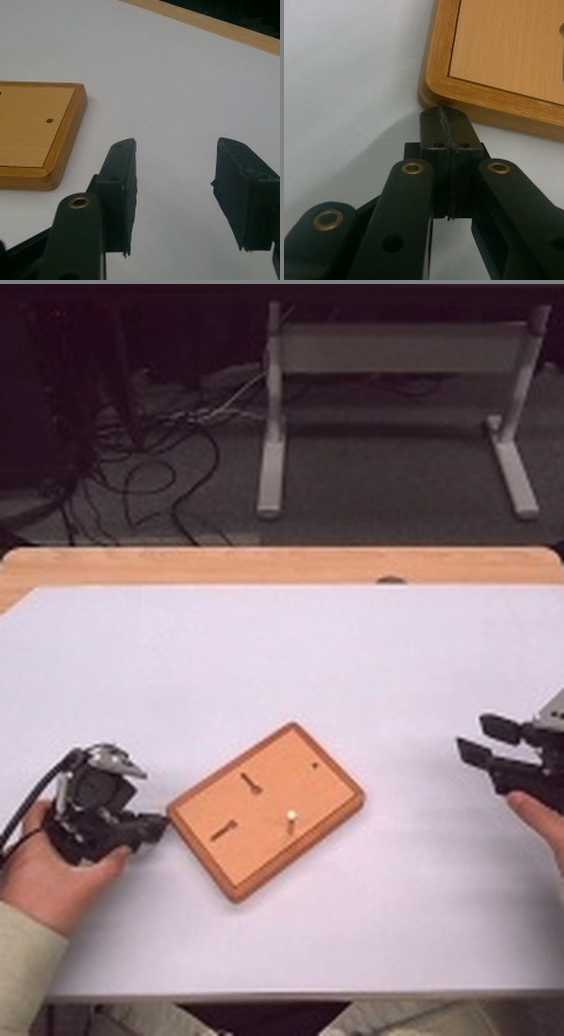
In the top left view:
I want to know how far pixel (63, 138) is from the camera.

Maybe 221 mm.

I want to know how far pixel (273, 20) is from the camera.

Maybe 1979 mm.

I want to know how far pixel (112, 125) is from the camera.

Maybe 261 mm.

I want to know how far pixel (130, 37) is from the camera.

Maybe 383 mm.

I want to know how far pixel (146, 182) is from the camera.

Maybe 214 mm.

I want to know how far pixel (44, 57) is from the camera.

Maybe 351 mm.

